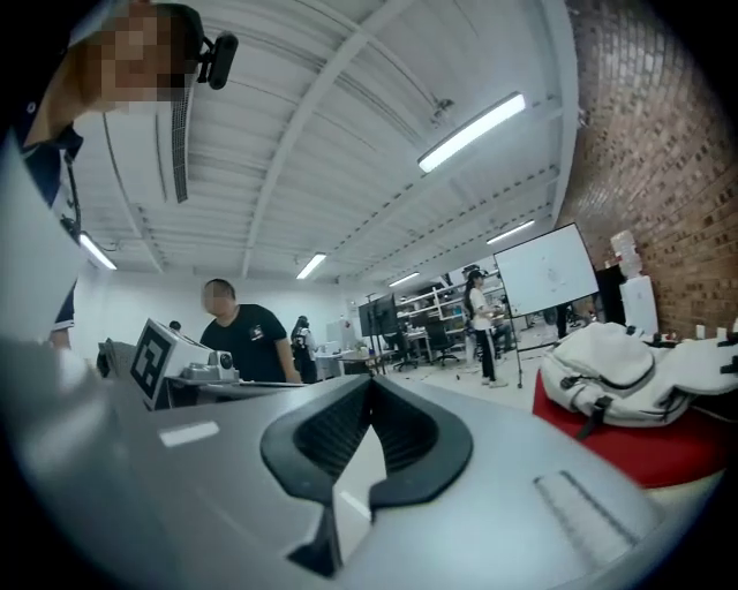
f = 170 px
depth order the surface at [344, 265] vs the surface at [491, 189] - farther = the surface at [344, 265]
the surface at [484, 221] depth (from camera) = 3.4 m
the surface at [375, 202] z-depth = 2.5 m
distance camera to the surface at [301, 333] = 3.0 m
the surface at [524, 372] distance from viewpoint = 1.8 m
